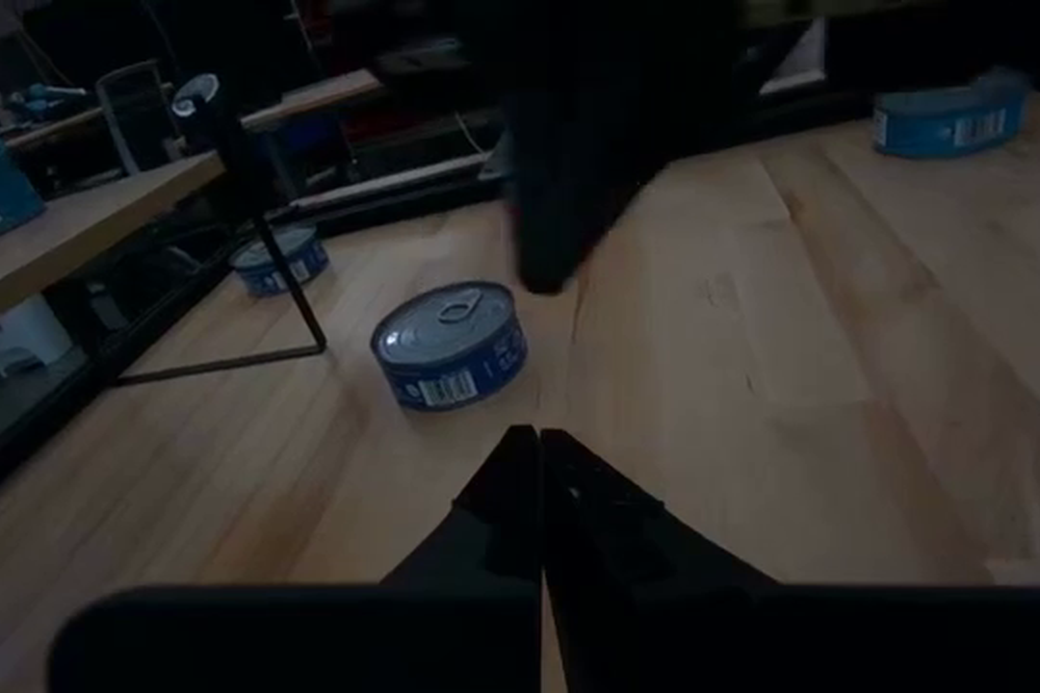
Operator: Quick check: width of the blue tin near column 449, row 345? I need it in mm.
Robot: 77
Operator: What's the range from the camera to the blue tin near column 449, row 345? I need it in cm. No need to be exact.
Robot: 33
